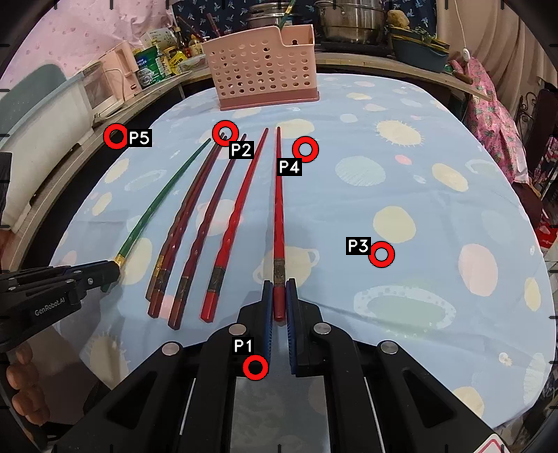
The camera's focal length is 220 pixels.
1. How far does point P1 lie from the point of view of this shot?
6.1 cm
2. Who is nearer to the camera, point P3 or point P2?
point P3
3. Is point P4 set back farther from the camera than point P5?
nope
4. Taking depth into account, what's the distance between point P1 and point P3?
11.6 cm
